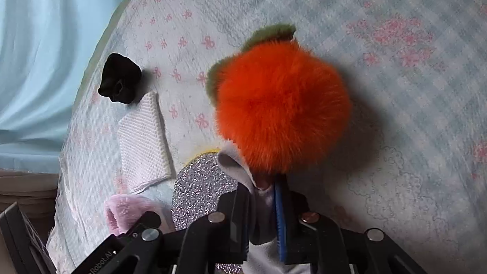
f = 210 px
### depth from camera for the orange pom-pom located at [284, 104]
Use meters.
It's about 0.090 m away.

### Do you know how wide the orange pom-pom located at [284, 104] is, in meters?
It measures about 0.058 m.

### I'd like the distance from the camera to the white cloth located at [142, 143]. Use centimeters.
22.3 cm from the camera.

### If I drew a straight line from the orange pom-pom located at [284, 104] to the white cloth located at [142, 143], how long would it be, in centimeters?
Roughly 20.2 cm in a straight line.

